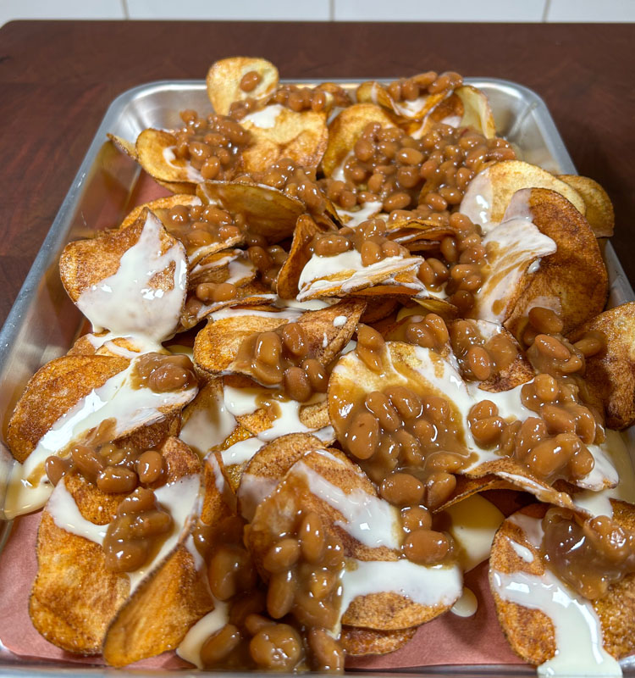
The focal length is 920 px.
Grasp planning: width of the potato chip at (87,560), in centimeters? 4.9
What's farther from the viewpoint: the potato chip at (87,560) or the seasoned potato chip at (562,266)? seasoned potato chip
